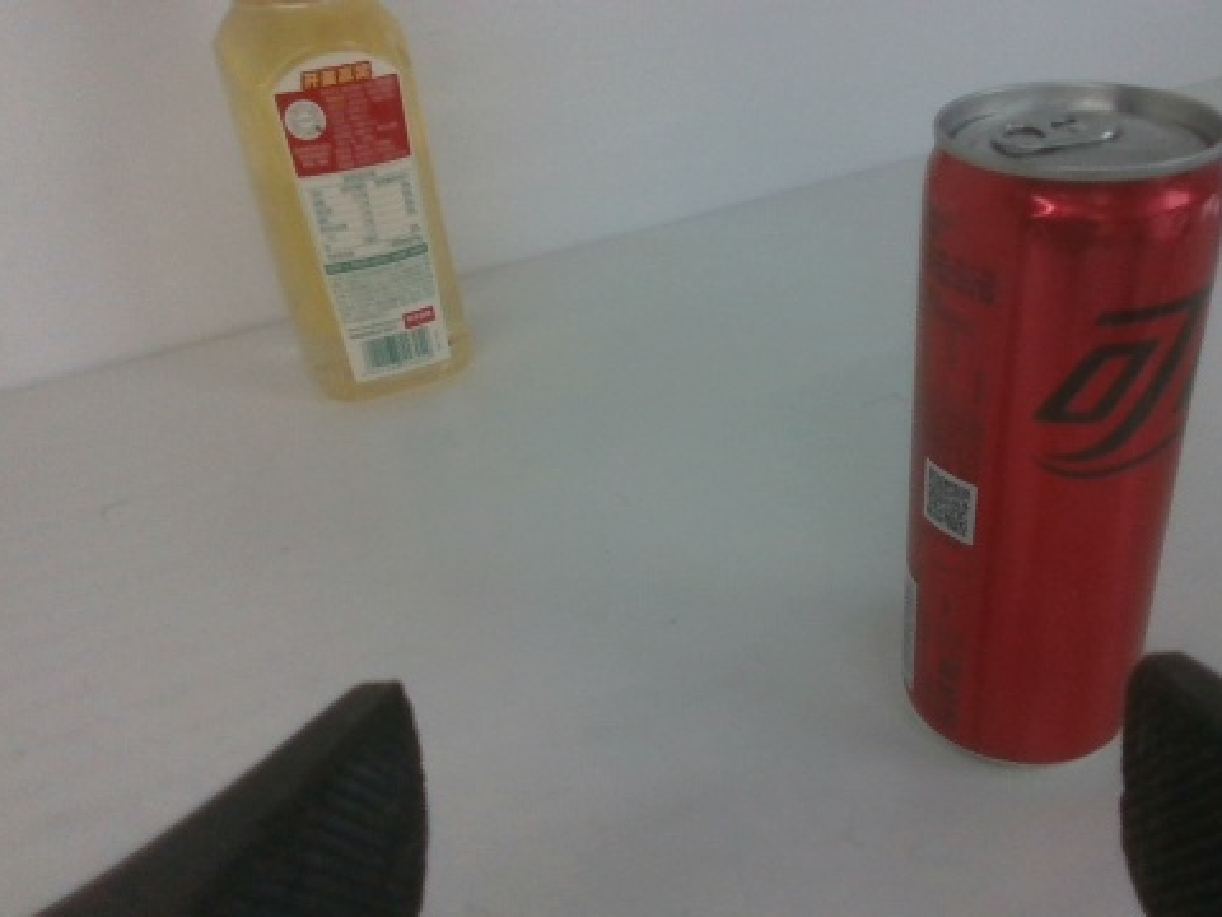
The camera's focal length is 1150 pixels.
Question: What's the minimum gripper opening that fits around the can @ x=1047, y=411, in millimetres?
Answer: ~53 millimetres

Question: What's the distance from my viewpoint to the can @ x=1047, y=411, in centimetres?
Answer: ~22 centimetres

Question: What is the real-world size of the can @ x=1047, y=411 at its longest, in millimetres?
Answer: ~150 millimetres

